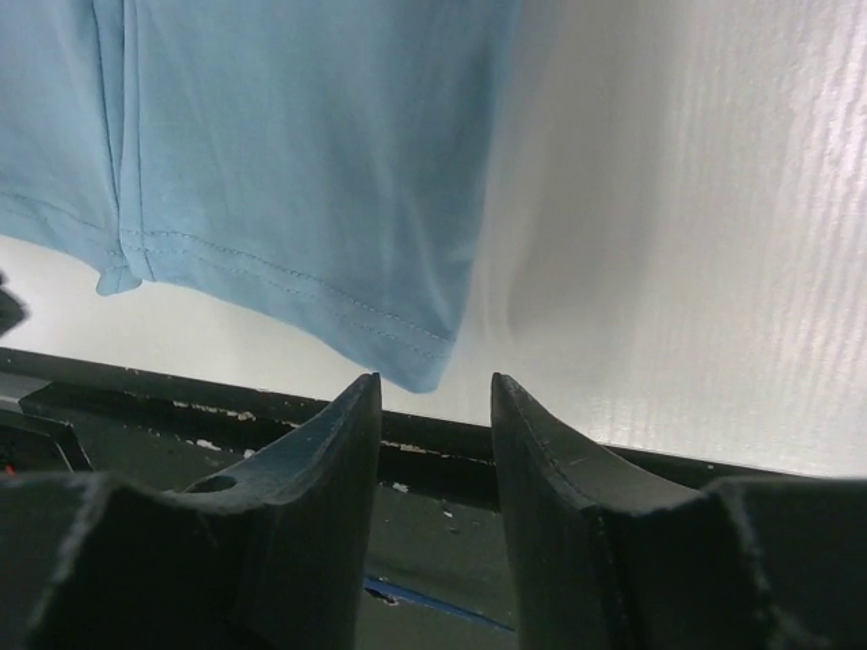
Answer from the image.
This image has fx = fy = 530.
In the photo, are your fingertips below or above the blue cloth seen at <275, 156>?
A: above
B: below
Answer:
B
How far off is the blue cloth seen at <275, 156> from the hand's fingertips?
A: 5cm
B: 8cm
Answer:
B
